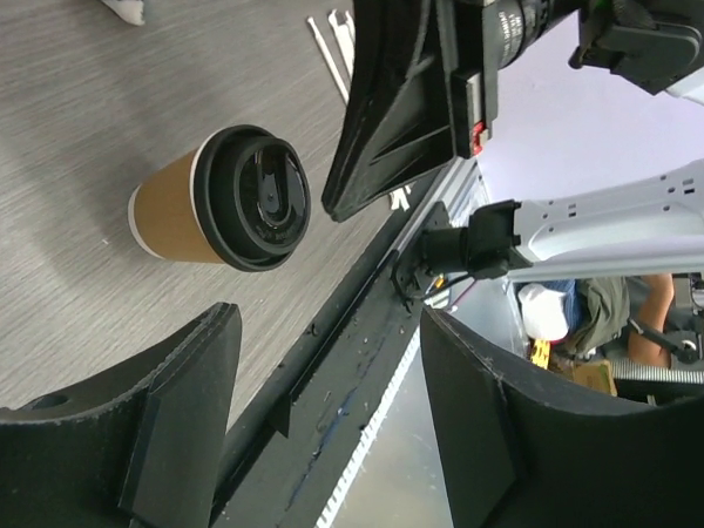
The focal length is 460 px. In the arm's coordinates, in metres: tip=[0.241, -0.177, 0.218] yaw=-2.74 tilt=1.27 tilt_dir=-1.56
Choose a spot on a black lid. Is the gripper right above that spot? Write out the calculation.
Black lid: at (252, 205)
Going straight down, the gripper lands at: (62, 329)
Offset right in the image ≈ 0.051 m
Offset up in the image ≈ 0.069 m
Image right, in the arm's axes = (cos(yaw), sin(yaw)) = (cos(-2.74), sin(-2.74)) = (-0.920, -0.391)
Image up, in the arm's axes = (-sin(yaw), cos(yaw)) = (0.391, -0.920)
Move = offset right * image right + offset up * image up = 0.051 * (-0.920, -0.391) + 0.069 * (0.391, -0.920) = (-0.020, -0.083) m
Target = tip + move = (0.241, -0.177) + (-0.020, -0.083) = (0.221, -0.260) m
Distance to move = sqrt((-0.020)^2 + (-0.083)^2) = 0.085 m
Lined up (within 0.02 m)? 0.085 >= 0.02, so no
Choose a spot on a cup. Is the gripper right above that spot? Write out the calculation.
Cup: at (229, 203)
Going straight down, the gripper lands at: (62, 329)
Offset right in the image ≈ 0.034 m
Offset up in the image ≈ 0.066 m
Image right, in the arm's axes = (cos(yaw), sin(yaw)) = (cos(-2.74), sin(-2.74)) = (-0.920, -0.391)
Image up, in the arm's axes = (-sin(yaw), cos(yaw)) = (0.391, -0.920)
Move = offset right * image right + offset up * image up = 0.034 * (-0.920, -0.391) + 0.066 * (0.391, -0.920) = (-0.005, -0.074) m
Target = tip + move = (0.241, -0.177) + (-0.005, -0.074) = (0.236, -0.251) m
Distance to move = sqrt((-0.005)^2 + (-0.074)^2) = 0.074 m
Lined up (within 0.02 m)? 0.074 >= 0.02, so no
